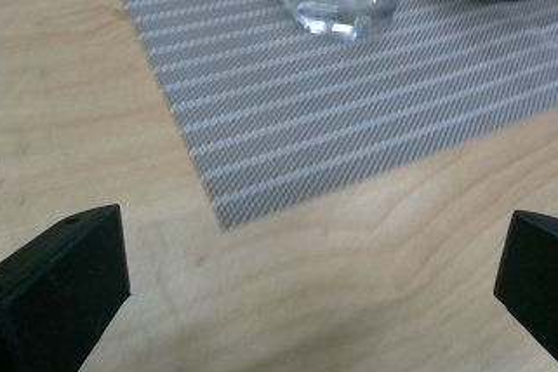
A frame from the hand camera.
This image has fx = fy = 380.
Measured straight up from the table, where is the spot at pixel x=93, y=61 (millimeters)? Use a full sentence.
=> The spot at pixel x=93, y=61 is 0 mm above the table.
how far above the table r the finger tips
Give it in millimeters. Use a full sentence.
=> To bring its tips level with the table, the hand must descend 28 mm.
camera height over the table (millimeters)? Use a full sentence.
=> The camera is 130 mm above the table.
